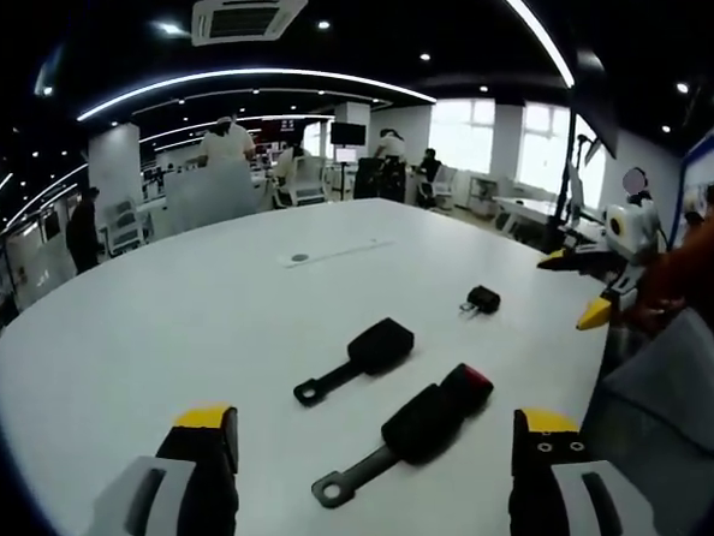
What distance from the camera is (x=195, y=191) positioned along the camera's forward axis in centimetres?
101.8

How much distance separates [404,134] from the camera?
5.552 metres

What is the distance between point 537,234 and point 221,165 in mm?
2734

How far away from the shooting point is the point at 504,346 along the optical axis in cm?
30.8

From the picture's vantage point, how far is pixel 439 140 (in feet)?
15.787

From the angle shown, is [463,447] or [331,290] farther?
[331,290]

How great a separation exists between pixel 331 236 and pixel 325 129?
6.275 metres

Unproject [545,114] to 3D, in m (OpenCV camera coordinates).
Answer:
(3.098, -2.722, 2.850)

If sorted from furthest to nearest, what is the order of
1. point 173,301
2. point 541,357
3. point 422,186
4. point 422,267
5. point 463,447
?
point 422,186 → point 422,267 → point 173,301 → point 541,357 → point 463,447

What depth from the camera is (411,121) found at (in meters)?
5.288

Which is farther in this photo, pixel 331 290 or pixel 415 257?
pixel 415 257

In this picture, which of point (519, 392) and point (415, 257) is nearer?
point (519, 392)

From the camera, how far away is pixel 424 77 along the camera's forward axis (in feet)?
13.041

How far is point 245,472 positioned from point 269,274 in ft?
1.312

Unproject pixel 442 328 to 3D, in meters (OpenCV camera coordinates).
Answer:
(0.127, 0.089, 0.352)

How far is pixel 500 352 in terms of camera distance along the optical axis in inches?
11.75

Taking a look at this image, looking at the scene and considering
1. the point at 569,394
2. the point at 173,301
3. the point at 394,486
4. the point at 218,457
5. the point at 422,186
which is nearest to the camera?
the point at 218,457

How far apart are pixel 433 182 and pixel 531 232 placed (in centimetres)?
202.6

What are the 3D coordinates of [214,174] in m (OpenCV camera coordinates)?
(-0.698, -0.467, 1.049)

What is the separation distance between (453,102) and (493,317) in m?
5.639

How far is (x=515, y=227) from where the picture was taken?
2076 millimetres

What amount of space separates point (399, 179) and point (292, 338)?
3148mm

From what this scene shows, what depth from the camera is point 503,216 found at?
2149 mm
